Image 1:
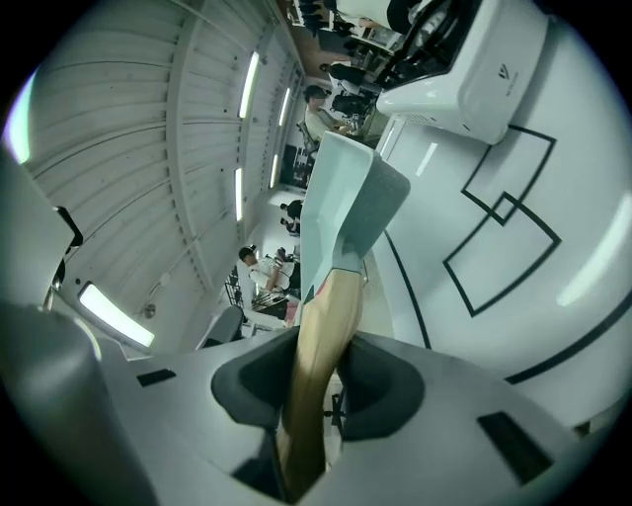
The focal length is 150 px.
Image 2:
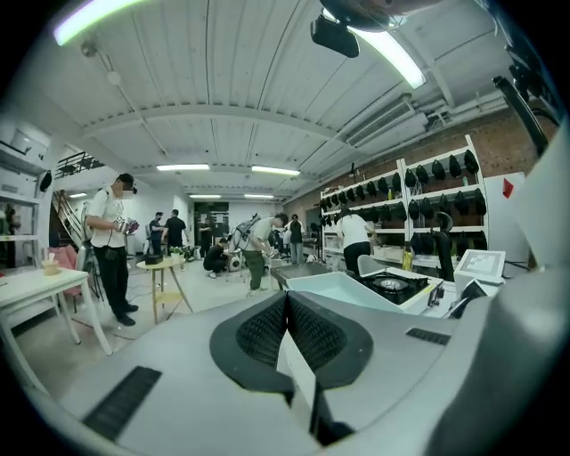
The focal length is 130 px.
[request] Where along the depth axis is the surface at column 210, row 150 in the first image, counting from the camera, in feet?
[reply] 6.6 feet
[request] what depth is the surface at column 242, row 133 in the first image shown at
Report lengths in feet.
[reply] 8.6 feet
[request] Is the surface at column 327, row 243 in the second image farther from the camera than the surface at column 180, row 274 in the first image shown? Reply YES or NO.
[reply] YES
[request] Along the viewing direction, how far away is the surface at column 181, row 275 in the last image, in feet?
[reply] 9.1 feet
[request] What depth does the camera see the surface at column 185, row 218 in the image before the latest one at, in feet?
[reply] 6.0 feet
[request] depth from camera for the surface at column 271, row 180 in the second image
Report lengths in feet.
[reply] 15.2 feet
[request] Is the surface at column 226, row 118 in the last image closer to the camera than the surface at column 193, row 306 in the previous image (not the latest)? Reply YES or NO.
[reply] YES
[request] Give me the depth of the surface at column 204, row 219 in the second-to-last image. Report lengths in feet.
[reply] 8.1 feet
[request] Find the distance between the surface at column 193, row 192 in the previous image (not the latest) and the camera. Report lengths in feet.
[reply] 6.4 feet
